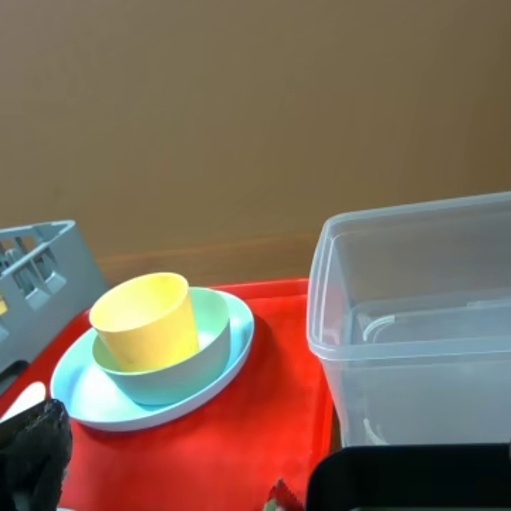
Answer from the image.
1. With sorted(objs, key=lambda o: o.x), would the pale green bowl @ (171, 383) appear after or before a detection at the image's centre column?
before
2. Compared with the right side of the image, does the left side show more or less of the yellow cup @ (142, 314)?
more
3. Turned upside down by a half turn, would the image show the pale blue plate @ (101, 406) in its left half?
no
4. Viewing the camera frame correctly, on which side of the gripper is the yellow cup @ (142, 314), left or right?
left
